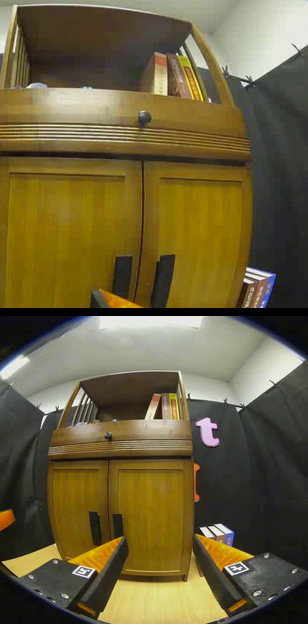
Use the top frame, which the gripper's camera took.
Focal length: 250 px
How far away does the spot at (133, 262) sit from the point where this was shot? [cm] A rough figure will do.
41 cm
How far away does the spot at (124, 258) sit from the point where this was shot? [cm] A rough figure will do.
39 cm
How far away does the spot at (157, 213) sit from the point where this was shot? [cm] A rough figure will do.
47 cm
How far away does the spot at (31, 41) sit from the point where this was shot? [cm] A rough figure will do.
74 cm
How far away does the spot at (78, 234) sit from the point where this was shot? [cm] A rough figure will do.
39 cm
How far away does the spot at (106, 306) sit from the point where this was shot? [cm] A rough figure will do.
12 cm
